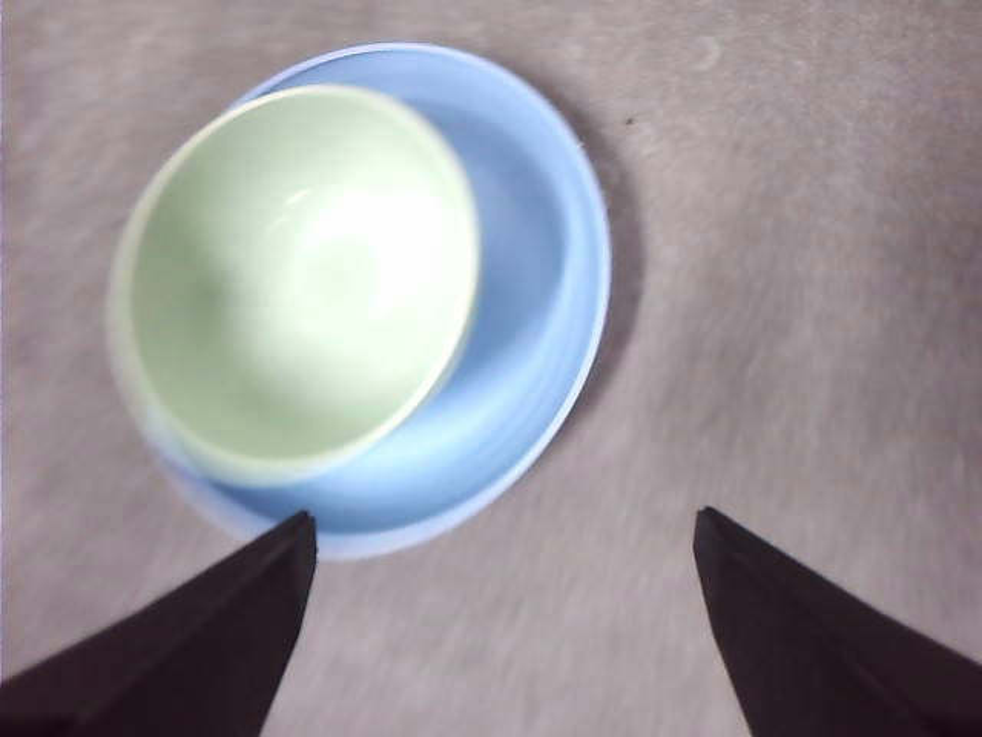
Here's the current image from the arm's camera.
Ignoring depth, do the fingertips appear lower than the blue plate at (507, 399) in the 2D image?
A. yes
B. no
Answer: A
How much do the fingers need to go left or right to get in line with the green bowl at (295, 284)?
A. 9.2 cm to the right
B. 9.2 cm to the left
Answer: B
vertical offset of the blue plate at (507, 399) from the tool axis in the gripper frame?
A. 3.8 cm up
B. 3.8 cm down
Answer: B
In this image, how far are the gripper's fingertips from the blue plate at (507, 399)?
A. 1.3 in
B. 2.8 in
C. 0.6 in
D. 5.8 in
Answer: D
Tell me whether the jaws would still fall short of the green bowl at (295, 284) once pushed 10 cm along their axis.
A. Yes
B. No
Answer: A
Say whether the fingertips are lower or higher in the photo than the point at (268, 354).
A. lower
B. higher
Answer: A
